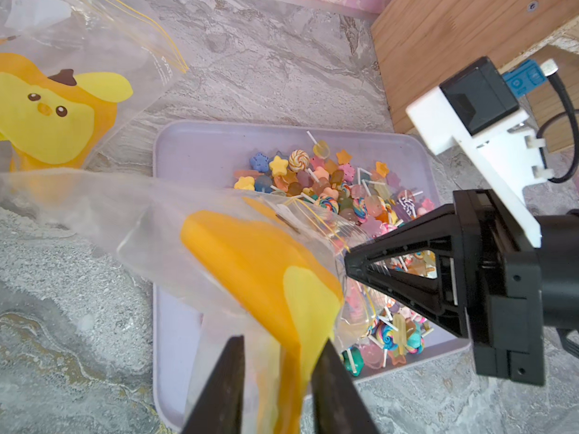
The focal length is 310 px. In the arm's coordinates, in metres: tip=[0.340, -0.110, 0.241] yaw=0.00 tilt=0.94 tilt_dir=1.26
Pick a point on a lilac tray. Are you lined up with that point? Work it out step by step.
Lilac tray: at (212, 146)
Where the gripper would land if it went straight down: (279, 349)
Error right in the picture ≈ 0.011 m (measured parallel to the ground, though from here the point appears left of the landing spot)
Error up in the picture ≈ 0.175 m
Picture right, in the arm's axes = (cos(yaw), sin(yaw)) = (cos(0.00), sin(0.00)) = (1.000, 0.000)
Picture up, in the arm's axes = (-sin(yaw), cos(yaw)) = (0.000, 1.000)
Move = error right × picture right + error up × picture up = 0.011 × (1.000, 0.000) + 0.175 × (0.000, 1.000) = (0.011, 0.175) m
Goal = tip + move = (0.340, -0.110) + (0.011, 0.175) = (0.351, 0.065) m
Length of the move = √(0.011² + 0.175²) = 0.175 m
Lined up (within 0.02 m)? 0.175 ≥ 0.02, so no
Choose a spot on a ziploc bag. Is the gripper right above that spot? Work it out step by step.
Ziploc bag: at (31, 89)
Where the gripper would land if it went straight down: (279, 349)
Error right in the picture ≈ -0.130 m
Error up in the picture ≈ 0.145 m
Picture right, in the arm's axes = (cos(yaw), sin(yaw)) = (cos(0.00), sin(0.00)) = (1.000, 0.000)
Picture up, in the arm's axes = (-sin(yaw), cos(yaw)) = (0.000, 1.000)
Move = error right × picture right + error up × picture up = -0.130 × (1.000, 0.000) + 0.145 × (0.000, 1.000) = (-0.130, 0.145) m
Goal = tip + move = (0.340, -0.110) + (-0.130, 0.145) = (0.210, 0.035) m
Length of the move = √((-0.130)² + 0.145²) = 0.195 m
Lined up (within 0.02 m)? 0.195 ≥ 0.02, so no
